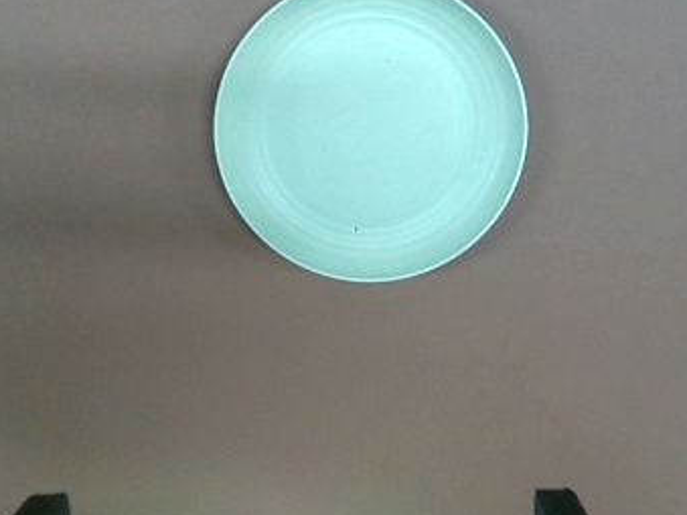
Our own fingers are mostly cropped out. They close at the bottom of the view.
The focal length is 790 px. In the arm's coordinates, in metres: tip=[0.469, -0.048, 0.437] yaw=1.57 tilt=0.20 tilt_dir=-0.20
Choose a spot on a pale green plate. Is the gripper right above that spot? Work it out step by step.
Pale green plate: pixel (371, 104)
Where the gripper would land: (357, 120)
Error right in the picture ≈ 0.010 m
Error up in the picture ≈ 0.012 m
Picture right, in the arm's axes = (cos(yaw), sin(yaw)) = (cos(1.57), sin(1.57)) = (0.001, 1.000)
Picture up, in the arm's axes = (-sin(yaw), cos(yaw)) = (-1.000, 0.001)
Move = error right × picture right + error up × picture up = 0.010 × (0.001, 1.000) + 0.012 × (-1.000, 0.001) = (-0.012, 0.010) m
Goal = tip + move = (0.469, -0.048) + (-0.012, 0.010) = (0.457, -0.038) m
Distance to move = √((-0.012)² + 0.010²) = 0.016 m
Lined up (within 0.02 m)? 0.016 < 0.02, so yes
